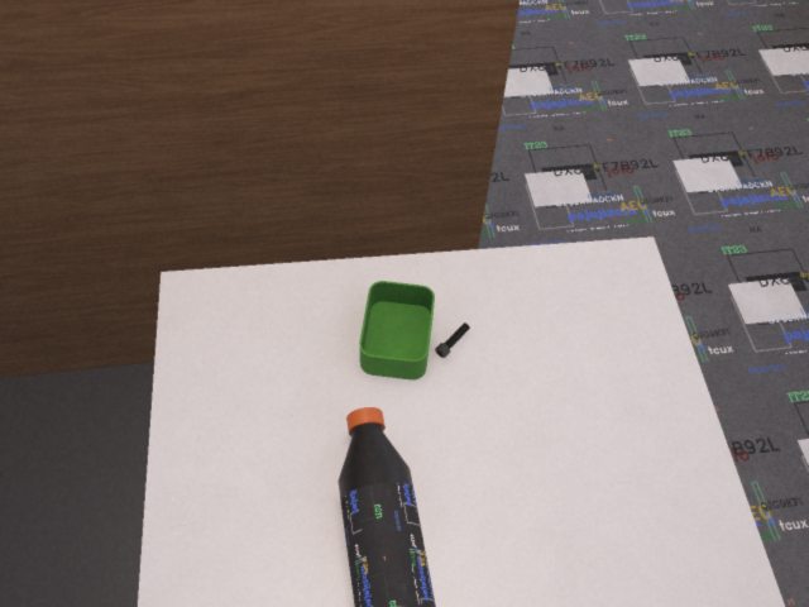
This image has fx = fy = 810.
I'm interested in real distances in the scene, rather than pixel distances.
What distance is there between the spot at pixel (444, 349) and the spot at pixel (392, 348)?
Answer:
About 1.9 inches
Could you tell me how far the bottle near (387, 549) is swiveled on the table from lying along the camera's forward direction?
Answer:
About 12°
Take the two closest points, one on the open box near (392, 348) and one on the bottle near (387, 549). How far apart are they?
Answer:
About 1.9 inches
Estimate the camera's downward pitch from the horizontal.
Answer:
About 56°
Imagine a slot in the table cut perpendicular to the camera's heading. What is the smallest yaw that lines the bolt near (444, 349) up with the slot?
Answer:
About 49°
